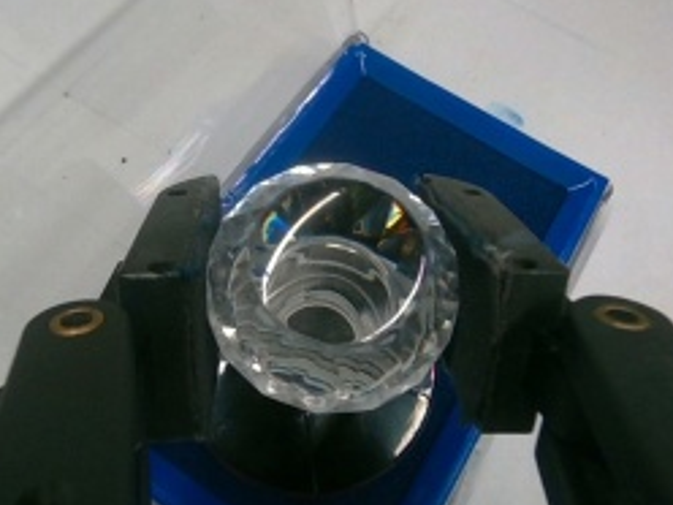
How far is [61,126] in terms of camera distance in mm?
168

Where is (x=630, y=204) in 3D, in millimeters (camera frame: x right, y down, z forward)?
(89, -14, 185)

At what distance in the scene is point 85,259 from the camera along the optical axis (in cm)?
15.3

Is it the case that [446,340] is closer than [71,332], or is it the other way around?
[71,332]

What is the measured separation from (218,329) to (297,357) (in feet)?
0.042

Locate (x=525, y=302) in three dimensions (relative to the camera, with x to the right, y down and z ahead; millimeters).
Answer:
(26, 7, 82)

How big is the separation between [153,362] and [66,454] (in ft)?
0.090

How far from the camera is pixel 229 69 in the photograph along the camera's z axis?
18.5cm

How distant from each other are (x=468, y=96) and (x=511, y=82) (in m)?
0.017

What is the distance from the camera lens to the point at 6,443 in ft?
0.179

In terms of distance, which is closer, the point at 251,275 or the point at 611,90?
the point at 251,275

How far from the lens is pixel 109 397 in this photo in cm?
6.2

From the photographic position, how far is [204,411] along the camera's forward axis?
86mm

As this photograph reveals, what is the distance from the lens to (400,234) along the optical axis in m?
0.097

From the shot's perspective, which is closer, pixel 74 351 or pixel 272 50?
pixel 74 351

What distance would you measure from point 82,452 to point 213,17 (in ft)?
0.557

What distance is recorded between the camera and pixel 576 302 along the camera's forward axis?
82 millimetres
